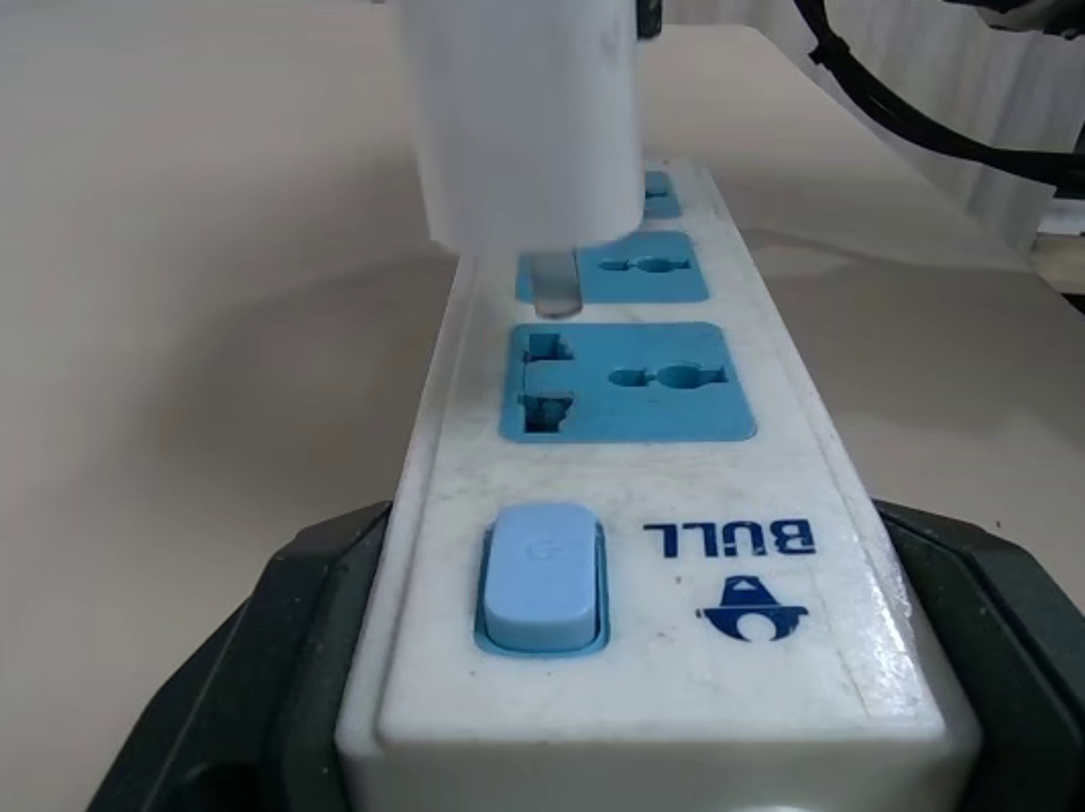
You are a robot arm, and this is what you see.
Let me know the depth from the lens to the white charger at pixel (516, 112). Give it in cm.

7.3

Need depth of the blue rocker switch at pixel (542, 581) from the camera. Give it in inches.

3.0

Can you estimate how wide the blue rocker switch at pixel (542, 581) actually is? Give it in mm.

12

